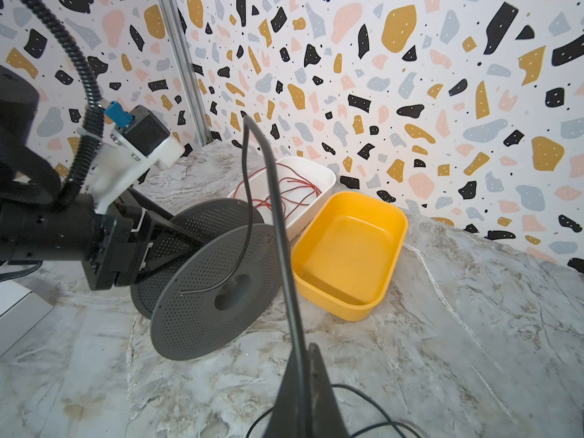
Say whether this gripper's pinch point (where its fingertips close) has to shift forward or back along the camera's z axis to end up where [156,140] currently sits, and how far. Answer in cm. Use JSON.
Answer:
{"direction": "forward", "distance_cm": 13.0}

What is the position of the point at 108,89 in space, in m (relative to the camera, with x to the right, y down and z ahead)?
(-0.440, -0.292, 0.618)

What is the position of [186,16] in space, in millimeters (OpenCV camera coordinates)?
(-270, -488, 645)

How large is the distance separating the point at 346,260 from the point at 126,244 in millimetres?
362

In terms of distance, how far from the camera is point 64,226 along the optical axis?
0.20 m

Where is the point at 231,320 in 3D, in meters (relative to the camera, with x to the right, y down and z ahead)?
(-0.085, 0.134, 0.355)

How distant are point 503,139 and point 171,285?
0.56 metres

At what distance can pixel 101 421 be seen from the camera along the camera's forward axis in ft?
1.08

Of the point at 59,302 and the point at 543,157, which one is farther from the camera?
the point at 59,302

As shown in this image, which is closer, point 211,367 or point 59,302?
point 211,367

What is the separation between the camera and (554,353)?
0.35 metres

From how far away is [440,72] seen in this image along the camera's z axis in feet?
1.38

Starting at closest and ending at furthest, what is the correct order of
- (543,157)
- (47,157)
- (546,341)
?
(546,341), (543,157), (47,157)

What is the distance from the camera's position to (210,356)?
0.38 metres

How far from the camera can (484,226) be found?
51.6cm

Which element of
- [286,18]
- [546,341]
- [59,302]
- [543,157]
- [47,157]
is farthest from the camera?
[47,157]

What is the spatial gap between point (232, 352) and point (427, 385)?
281mm

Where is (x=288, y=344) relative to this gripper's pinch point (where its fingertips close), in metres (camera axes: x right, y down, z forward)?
(-0.009, 0.130, 0.287)

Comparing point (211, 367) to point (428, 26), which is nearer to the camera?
point (211, 367)

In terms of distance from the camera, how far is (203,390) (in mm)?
346

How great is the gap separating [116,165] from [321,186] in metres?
0.45

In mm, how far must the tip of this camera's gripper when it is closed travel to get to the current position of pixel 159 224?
202

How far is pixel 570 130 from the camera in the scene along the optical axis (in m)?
0.36

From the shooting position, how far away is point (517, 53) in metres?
0.35

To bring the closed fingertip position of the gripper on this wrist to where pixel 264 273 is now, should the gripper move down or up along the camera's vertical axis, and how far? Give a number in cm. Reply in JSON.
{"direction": "down", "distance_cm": 2.4}

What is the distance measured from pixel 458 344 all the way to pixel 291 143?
560 millimetres

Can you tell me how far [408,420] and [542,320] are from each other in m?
0.29
